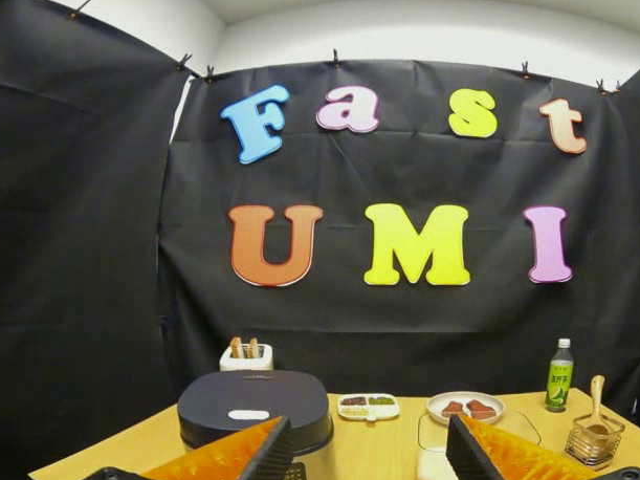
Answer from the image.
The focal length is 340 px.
Operator: Which is nearer to the camera, would you say: the rice cooker at 255,412 or point 282,146?
Robot: the rice cooker at 255,412
Operator: Which is nearer to the camera, would you say: point 236,354 or point 532,255?
Robot: point 236,354
Operator: Which is nearer to the camera, would you say: point 477,183 or the bottle at 559,374?
Robot: the bottle at 559,374
Operator: Which is nearer to the camera, would you say: point 557,358 or point 147,146?
Robot: point 557,358
